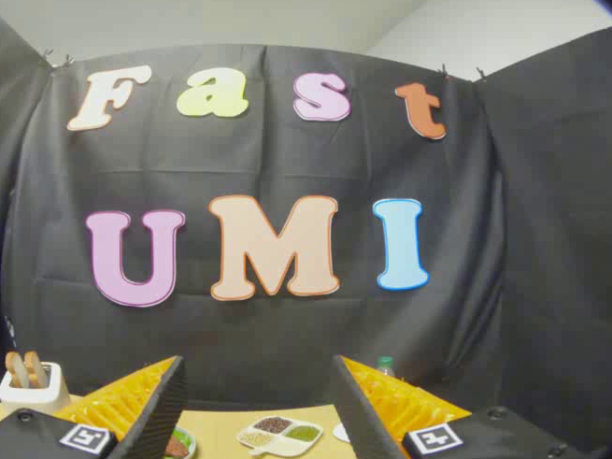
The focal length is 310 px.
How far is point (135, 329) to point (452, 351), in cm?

93.8

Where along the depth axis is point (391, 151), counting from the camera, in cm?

90.5

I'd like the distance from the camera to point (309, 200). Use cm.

83.4

